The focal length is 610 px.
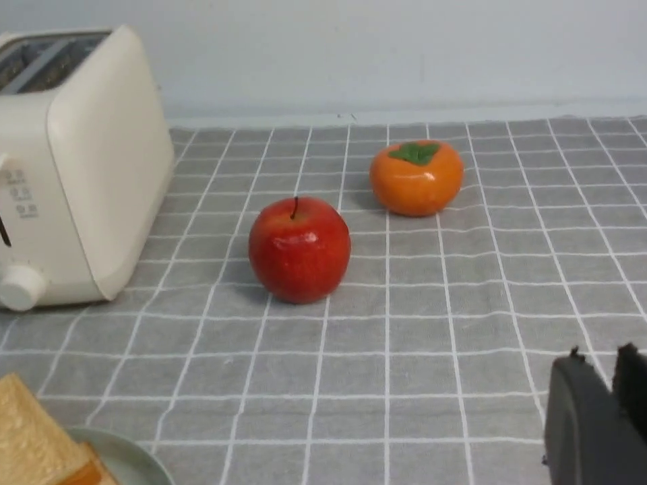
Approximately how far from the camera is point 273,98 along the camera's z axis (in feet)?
2.673

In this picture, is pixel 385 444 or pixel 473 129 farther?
pixel 473 129

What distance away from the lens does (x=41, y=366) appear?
46.0 centimetres

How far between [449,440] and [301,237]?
0.583ft

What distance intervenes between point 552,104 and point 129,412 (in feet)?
2.058

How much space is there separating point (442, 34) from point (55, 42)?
43.4 cm

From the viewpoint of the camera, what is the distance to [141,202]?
0.537 meters

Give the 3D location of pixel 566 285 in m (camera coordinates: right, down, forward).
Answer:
(0.195, 0.035, 0.480)

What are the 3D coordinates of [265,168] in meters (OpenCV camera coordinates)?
(-0.065, -0.083, 0.692)

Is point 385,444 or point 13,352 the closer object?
point 385,444

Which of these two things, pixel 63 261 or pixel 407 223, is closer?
pixel 63 261

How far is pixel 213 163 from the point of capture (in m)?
0.715

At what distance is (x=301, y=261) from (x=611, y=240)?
279mm

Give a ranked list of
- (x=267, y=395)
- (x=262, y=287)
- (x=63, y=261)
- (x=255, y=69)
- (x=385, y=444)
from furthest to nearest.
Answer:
(x=255, y=69)
(x=262, y=287)
(x=63, y=261)
(x=267, y=395)
(x=385, y=444)

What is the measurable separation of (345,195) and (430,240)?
0.396ft

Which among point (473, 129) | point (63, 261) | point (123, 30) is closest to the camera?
point (63, 261)

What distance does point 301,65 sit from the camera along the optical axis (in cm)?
78.8

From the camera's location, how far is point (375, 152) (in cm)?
70.6

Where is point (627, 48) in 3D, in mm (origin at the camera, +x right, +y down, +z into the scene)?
(373, -239, 739)

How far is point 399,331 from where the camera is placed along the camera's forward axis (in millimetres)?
456

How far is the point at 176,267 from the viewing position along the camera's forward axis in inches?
21.67

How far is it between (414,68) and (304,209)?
38.4cm

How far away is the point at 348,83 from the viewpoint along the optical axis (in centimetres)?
79.5
